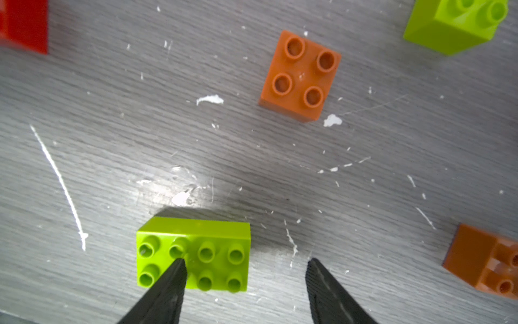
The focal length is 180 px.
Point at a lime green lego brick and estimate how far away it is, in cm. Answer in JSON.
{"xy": [211, 243], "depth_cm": 9.7}
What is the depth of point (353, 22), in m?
0.101
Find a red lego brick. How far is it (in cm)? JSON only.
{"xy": [304, 63], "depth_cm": 8.6}
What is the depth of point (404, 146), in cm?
11.1
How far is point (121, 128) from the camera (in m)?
0.108
